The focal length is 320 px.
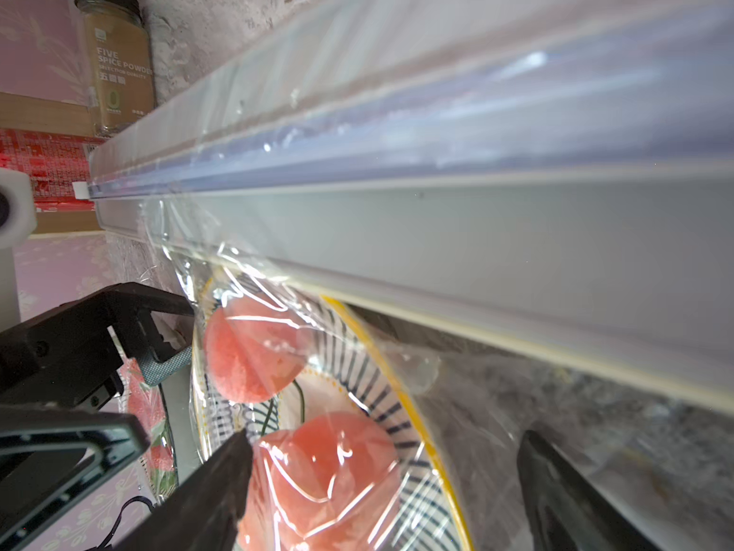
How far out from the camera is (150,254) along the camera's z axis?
0.39 meters

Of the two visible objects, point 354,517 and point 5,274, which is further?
point 5,274

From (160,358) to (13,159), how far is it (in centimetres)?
20.8

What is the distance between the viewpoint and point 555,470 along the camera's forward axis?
77mm

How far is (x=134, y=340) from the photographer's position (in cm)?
21.6

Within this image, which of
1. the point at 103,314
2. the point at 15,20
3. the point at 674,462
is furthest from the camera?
the point at 15,20

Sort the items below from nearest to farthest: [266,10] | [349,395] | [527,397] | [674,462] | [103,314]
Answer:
[674,462] → [527,397] → [349,395] → [266,10] → [103,314]

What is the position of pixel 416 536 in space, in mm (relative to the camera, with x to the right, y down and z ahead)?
(19, 92, 122)

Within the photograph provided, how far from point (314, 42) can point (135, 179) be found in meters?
0.13

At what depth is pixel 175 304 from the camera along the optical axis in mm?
210

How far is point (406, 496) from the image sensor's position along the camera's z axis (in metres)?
0.12

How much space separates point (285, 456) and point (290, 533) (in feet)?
0.08

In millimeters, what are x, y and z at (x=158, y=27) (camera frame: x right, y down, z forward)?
(-172, -192, 267)

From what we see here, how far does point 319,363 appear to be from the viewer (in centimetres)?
14.1

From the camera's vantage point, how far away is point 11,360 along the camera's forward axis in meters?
0.16

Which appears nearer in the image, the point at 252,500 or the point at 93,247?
the point at 252,500

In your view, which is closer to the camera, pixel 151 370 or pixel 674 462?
pixel 674 462

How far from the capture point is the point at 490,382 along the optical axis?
4.27 inches

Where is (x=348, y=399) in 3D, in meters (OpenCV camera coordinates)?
(-0.007, 0.048, 0.135)

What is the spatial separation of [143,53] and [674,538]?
0.41m

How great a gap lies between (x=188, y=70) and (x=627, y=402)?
30.9cm

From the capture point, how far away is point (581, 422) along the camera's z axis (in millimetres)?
91

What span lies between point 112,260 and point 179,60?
44.6cm
